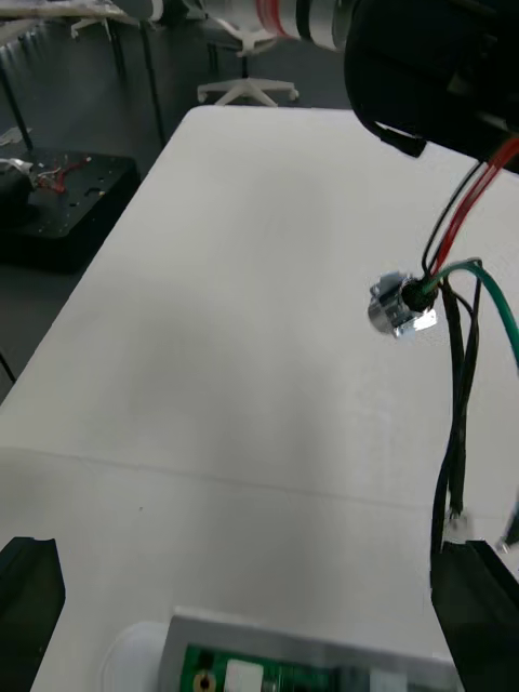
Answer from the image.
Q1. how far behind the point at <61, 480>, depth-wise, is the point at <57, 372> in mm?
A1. 86

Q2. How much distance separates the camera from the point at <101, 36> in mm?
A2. 3877

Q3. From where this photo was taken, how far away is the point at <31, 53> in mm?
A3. 3649

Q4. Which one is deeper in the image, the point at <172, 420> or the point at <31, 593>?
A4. point at <172, 420>

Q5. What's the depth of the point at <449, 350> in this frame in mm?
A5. 483

